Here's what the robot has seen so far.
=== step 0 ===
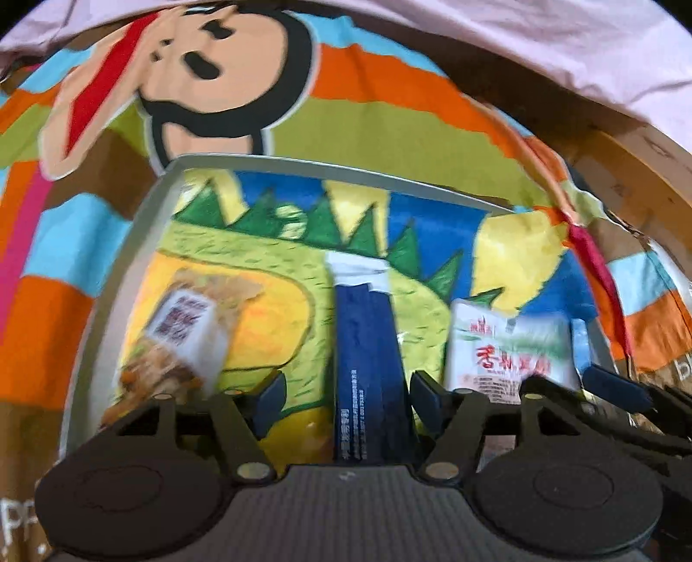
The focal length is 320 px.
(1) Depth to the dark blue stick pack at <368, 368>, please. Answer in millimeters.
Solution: Estimated at 163 mm.
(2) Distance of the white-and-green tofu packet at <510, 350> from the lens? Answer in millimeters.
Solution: 209 mm from the camera.
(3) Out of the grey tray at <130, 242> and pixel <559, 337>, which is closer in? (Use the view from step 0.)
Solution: The grey tray at <130, 242> is closer.
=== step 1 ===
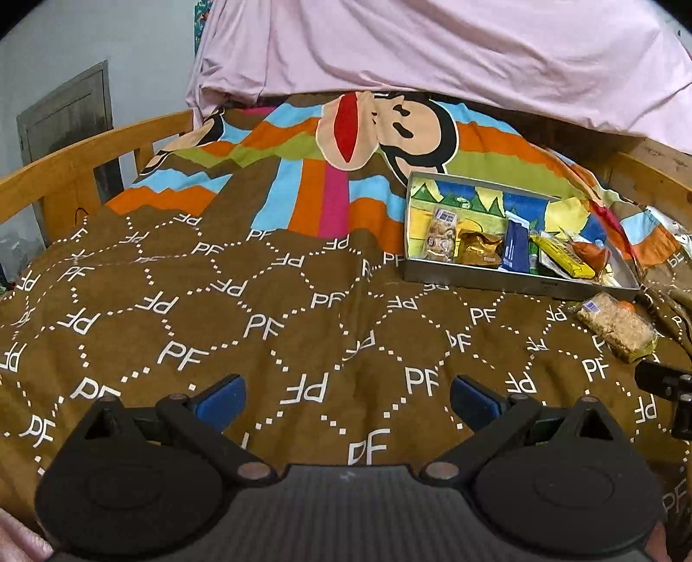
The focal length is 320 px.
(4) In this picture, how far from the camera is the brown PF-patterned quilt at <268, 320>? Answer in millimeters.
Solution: Maybe 264 mm.
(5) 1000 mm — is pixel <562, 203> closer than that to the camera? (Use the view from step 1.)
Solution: yep
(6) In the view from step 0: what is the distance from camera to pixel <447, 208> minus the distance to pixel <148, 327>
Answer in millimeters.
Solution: Just about 132 mm.
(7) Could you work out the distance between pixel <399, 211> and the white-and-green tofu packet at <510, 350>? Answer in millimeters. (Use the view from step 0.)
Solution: About 144 mm.
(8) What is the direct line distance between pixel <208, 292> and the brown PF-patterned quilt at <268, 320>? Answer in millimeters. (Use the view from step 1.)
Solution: Best guess: 67 mm.
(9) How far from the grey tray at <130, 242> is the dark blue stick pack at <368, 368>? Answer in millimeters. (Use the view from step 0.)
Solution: 162 mm or so.
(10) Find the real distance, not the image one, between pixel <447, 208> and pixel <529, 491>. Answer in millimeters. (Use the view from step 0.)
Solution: ~255 mm
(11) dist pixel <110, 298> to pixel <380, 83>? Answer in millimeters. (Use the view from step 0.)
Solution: Approximately 303 mm.
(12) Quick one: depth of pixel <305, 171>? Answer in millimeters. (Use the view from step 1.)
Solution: About 501 mm.
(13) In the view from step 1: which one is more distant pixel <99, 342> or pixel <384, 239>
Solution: Pixel <384, 239>, by depth.
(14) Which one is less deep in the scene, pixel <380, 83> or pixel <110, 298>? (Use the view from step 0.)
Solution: Pixel <110, 298>, it seems.
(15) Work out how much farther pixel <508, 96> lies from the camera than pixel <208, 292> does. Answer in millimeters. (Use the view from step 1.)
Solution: About 281 mm further away.
